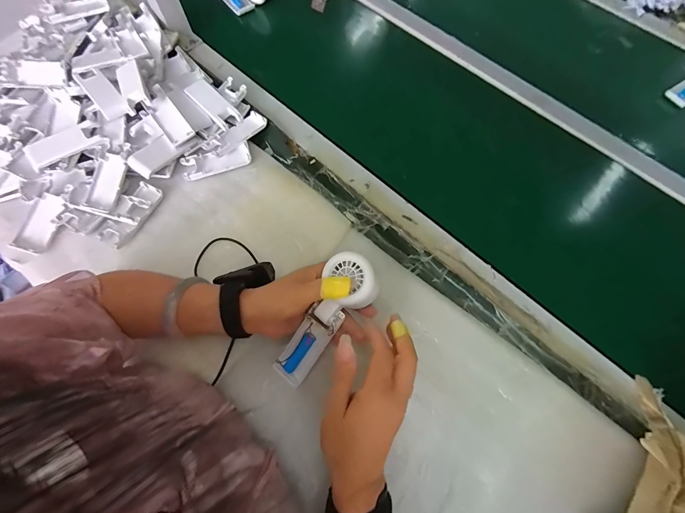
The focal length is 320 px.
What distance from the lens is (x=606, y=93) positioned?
25.45 inches

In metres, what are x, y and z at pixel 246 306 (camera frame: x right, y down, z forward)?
(-0.102, 0.053, 0.336)

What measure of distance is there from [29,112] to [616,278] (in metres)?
1.093

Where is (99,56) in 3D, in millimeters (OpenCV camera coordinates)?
(-404, -332, 527)

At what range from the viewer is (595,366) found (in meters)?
0.409

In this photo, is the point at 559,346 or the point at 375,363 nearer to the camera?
the point at 375,363

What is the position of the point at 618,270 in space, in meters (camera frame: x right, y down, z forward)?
(0.571, 0.029, 0.660)

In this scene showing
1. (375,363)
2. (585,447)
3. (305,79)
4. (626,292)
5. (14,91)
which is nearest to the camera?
(375,363)

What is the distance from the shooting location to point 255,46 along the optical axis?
2.485 ft

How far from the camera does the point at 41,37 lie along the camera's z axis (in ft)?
1.736

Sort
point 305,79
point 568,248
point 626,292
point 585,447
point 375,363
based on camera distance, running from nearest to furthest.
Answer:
point 375,363, point 585,447, point 626,292, point 568,248, point 305,79

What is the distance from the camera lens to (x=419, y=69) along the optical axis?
2.369ft

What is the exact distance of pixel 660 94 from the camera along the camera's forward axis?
0.600 m

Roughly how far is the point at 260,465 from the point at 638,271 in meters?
0.778

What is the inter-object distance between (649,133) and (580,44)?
232 mm

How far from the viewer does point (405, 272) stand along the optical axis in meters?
0.445

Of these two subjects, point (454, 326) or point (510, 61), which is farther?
point (510, 61)

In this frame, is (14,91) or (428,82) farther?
(428,82)

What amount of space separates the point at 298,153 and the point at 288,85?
404 mm

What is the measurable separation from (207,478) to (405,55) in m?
0.826

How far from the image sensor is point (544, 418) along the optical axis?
388 mm

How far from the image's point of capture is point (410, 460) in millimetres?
366

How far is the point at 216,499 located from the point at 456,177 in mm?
796
